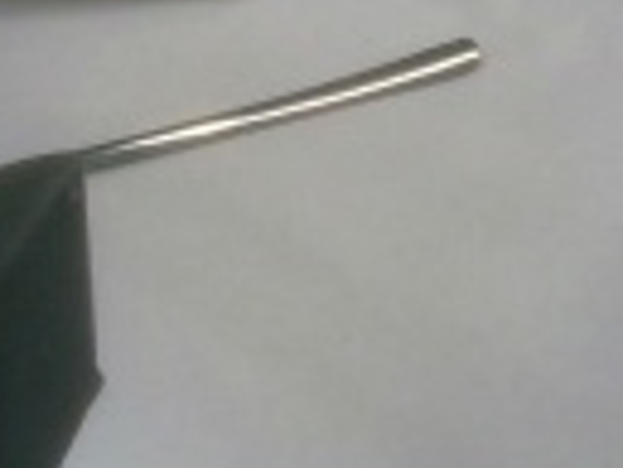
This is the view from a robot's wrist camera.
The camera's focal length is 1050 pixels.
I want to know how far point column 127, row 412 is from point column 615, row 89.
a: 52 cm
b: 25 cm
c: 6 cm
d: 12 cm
d

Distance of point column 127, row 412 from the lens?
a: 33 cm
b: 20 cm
b

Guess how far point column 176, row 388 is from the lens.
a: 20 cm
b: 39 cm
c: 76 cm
a

